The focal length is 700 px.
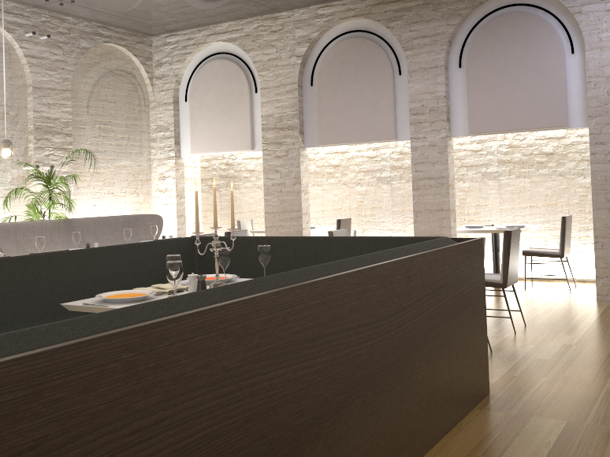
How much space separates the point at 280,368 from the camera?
2.39 m

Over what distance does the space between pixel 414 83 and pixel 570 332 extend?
3808 millimetres

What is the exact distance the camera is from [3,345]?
164 centimetres

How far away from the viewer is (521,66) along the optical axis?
319 inches

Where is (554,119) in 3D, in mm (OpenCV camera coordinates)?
(2870, -1254, 7952)

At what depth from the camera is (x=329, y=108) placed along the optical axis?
9.43 m

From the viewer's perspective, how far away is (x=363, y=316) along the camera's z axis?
2.94 m

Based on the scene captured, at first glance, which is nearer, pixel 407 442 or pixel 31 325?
pixel 407 442

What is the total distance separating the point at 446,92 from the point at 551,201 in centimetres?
222

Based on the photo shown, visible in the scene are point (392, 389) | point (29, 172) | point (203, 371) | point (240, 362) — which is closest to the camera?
point (203, 371)

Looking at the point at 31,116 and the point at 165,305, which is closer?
the point at 165,305

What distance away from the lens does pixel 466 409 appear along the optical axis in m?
4.08

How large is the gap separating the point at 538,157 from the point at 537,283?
1.69 meters

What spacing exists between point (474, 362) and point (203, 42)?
7538 mm

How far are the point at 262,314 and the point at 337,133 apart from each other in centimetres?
729

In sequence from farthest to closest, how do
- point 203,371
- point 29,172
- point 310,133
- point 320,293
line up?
point 310,133, point 29,172, point 320,293, point 203,371

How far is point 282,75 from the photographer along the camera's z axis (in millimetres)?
9681

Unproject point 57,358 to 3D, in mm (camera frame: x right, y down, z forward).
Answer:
(-555, 291, 1593)

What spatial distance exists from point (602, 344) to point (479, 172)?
452cm

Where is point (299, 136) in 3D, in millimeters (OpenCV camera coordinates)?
(-71, -1272, 9611)

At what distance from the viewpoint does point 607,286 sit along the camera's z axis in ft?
25.4

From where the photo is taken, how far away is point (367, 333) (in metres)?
2.97
